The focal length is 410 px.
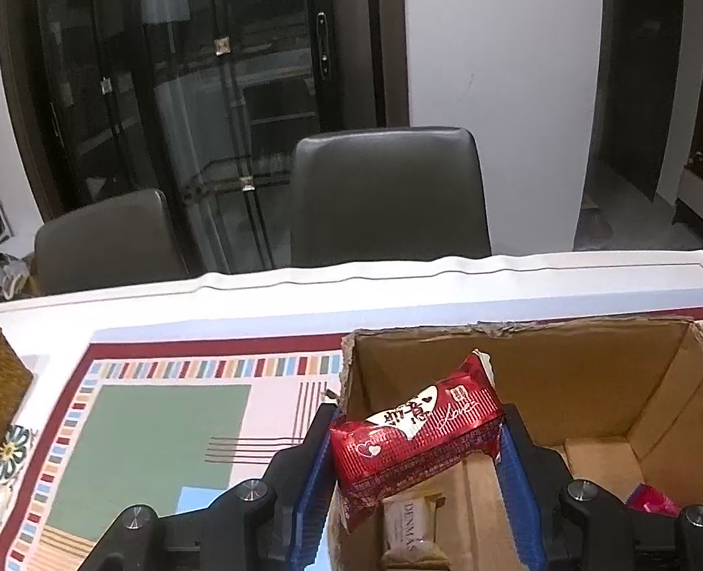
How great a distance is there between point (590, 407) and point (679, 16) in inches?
106.57

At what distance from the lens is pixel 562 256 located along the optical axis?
526 millimetres

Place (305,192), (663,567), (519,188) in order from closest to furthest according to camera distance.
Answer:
1. (663,567)
2. (305,192)
3. (519,188)

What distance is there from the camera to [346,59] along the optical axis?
44.10 inches

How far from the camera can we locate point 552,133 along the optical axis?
3.590ft

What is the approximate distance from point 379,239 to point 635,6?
2934 mm

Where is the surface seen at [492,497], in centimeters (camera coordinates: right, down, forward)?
(10.3, 16.2, 26.7)

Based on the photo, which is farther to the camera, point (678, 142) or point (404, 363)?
point (678, 142)

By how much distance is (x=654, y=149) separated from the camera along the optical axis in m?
2.059

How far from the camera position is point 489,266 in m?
0.526

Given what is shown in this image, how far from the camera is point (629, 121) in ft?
7.609

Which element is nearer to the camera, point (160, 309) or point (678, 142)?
point (160, 309)

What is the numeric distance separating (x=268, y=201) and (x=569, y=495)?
1488mm

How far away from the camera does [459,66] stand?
3.327 feet

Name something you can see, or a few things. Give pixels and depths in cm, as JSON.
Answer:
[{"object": "small beige wrapped sweet", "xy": [411, 536], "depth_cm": 22.9}, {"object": "patterned tabletop", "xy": [156, 442], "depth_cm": 36.1}, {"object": "red foil packet", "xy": [414, 437], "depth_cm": 9.5}]

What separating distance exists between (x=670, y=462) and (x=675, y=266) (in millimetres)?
405

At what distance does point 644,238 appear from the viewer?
1.802m

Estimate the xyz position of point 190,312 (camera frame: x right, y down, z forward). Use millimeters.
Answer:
(-224, 34, 535)
